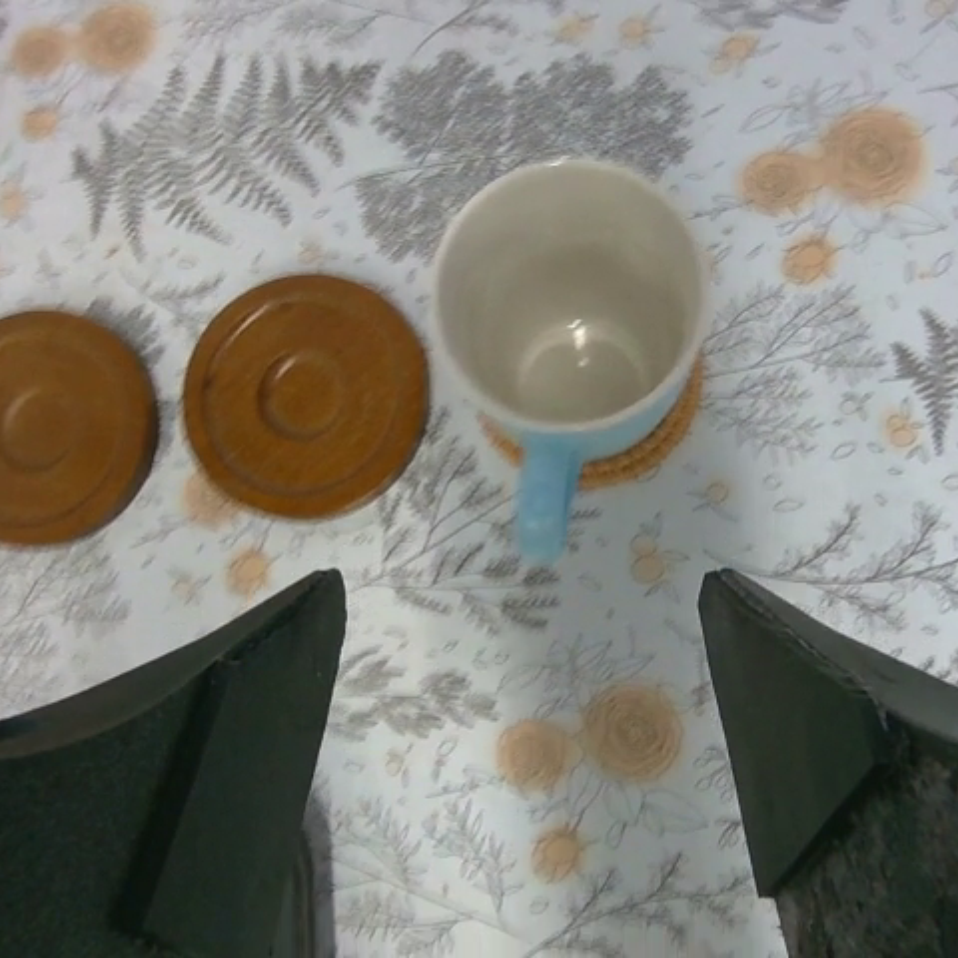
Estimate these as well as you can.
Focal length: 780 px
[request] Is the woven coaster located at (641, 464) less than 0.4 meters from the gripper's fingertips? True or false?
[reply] true
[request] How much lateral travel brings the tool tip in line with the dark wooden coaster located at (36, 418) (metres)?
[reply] left: 0.221 meters
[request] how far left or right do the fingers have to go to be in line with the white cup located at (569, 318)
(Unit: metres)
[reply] right: 0.018 meters
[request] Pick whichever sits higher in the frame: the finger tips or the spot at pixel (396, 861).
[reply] the finger tips
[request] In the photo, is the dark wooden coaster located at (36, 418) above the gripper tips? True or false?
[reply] true
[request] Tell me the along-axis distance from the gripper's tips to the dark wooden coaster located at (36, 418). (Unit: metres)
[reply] 0.166 meters
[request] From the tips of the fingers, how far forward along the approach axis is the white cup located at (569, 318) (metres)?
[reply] 0.186 meters
